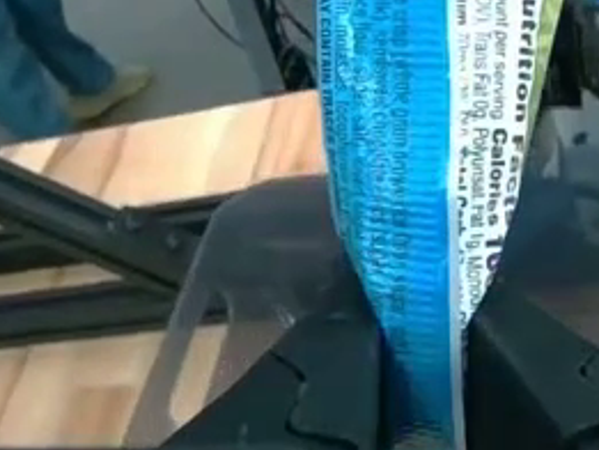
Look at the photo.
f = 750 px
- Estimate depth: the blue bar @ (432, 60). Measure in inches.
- roughly 3.1 in
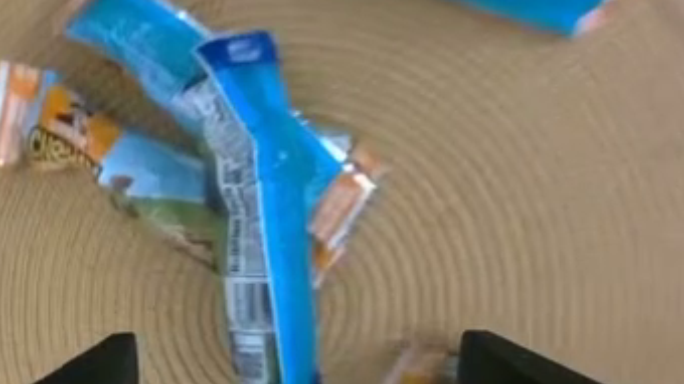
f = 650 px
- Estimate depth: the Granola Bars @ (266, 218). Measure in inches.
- roughly 8.0 in
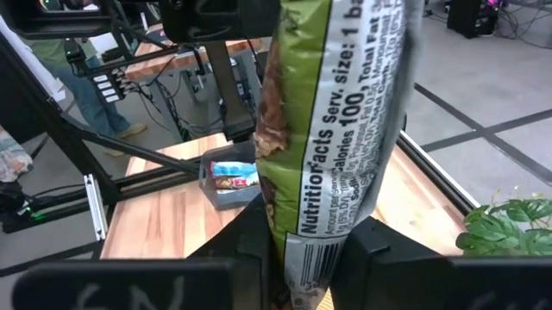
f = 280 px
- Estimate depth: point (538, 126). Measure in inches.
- roughly 71.0 in
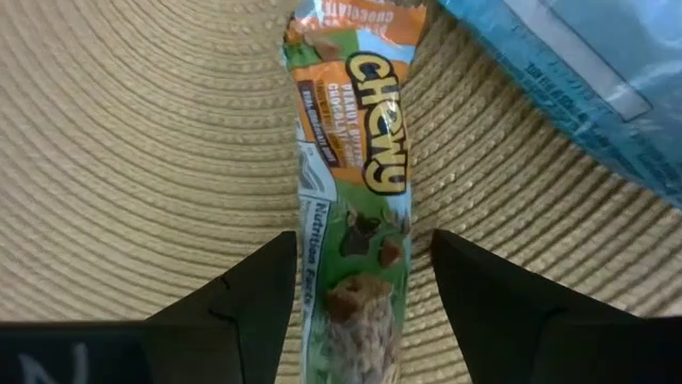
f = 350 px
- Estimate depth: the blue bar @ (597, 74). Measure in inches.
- roughly 2.9 in
